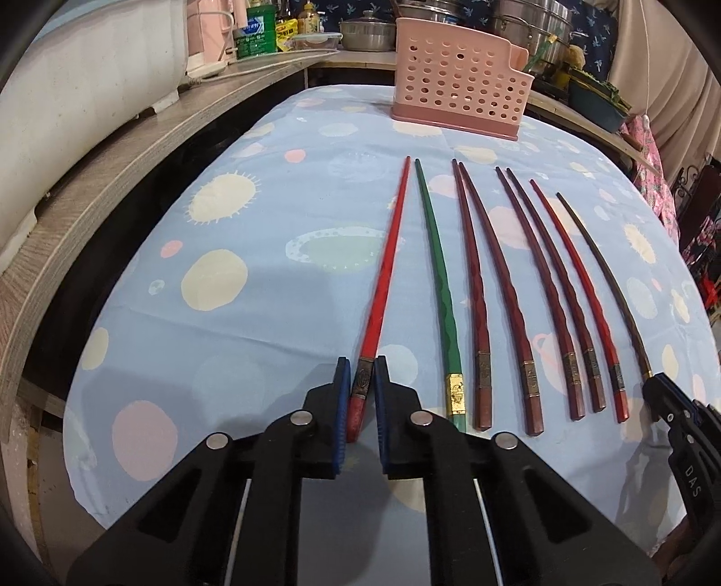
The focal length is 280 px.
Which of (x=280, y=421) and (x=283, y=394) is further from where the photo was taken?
(x=283, y=394)

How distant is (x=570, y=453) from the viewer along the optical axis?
0.320 feet

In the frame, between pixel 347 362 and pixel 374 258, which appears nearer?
pixel 347 362

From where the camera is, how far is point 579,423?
10.7 cm

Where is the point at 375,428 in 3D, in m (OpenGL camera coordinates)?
(0.006, -0.060, -0.113)

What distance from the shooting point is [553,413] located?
11.2cm

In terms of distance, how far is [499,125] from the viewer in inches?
11.64

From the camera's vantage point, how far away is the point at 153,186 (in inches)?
17.83

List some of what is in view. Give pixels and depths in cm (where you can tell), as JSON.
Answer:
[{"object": "pink perforated utensil holder", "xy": [455, 76], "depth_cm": 25.1}, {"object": "green chopstick", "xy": [435, 270], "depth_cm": 16.4}, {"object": "wooden counter", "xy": [90, 198]}, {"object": "blue spotted tablecloth", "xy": [253, 342], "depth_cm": 13.5}]

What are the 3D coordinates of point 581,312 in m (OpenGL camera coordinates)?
(0.147, -0.013, -0.143)

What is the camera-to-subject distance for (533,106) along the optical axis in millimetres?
474

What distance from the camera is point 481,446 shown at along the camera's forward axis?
67mm

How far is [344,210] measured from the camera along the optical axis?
194mm

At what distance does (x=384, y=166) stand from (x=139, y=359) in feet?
0.798

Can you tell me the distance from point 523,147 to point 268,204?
0.334 metres

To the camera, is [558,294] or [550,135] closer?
[558,294]

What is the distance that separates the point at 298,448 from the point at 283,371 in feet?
0.208

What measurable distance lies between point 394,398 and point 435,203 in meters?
0.160
